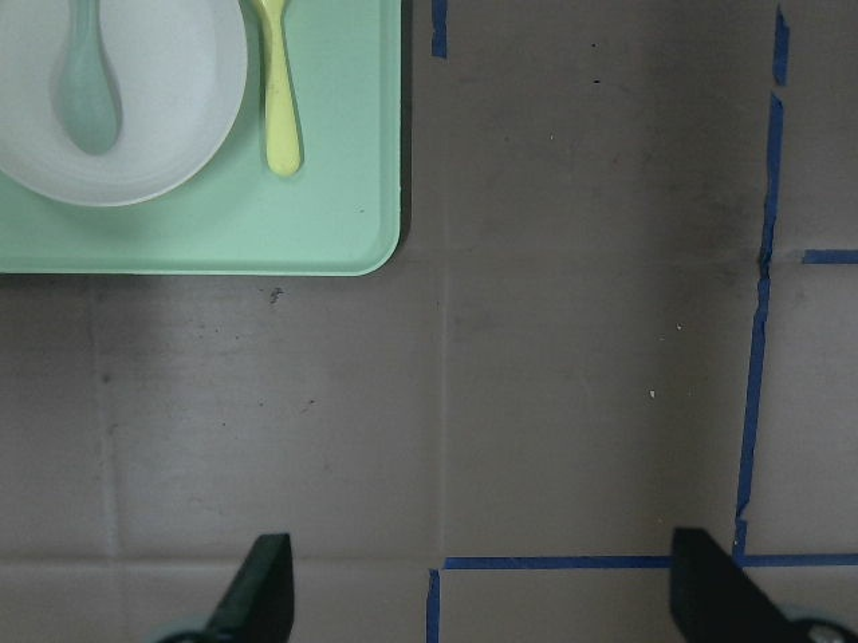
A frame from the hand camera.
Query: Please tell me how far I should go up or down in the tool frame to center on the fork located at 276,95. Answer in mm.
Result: Up 186 millimetres.
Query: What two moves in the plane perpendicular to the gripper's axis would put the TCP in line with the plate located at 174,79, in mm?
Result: Left 187 millimetres, then up 197 millimetres.
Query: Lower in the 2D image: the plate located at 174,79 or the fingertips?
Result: The fingertips.
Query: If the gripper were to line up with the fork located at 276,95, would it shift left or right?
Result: Left.
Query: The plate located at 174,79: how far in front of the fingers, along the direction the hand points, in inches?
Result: Approximately 11.0 inches.
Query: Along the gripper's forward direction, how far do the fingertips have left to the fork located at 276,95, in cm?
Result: Approximately 27.7 centimetres.
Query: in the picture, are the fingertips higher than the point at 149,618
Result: Yes.
